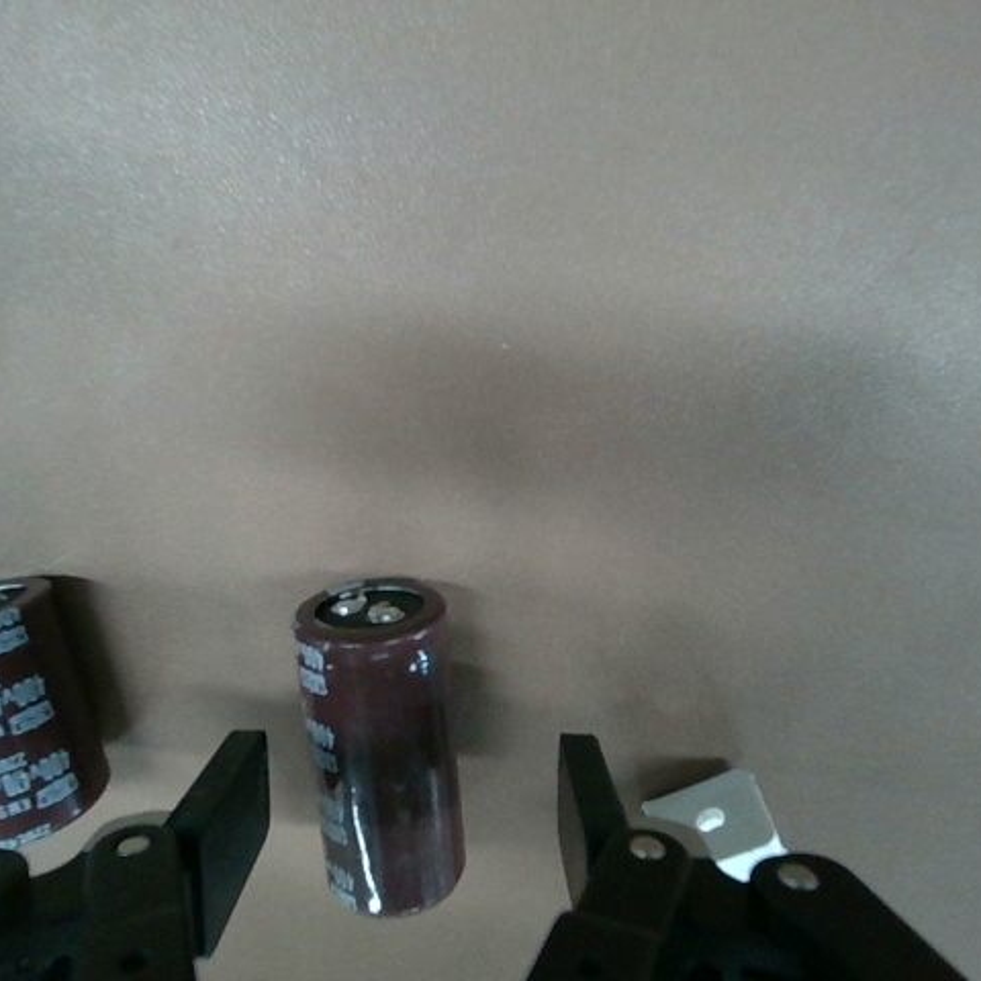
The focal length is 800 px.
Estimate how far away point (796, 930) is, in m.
0.096
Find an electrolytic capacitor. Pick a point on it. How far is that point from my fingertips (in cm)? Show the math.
Where the fingertips would meet: at (410, 798), depth ≈ 16.4 cm
Electrolytic capacitor: at (375, 669), depth ≈ 13.9 cm
Forward = object depth - fingertip depth = 13.9 - 16.4 = -2.5 cm
Right of the fingertips ≈ -0.5 cm
Down from the fingertips ≈ -3.2 cm
Straight-line distance = √(forward² + right² + down²) = √((-2.5)² + (-0.5)² + (-3.2)²) = 4.1 cm
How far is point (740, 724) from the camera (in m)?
0.176
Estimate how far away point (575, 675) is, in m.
0.173
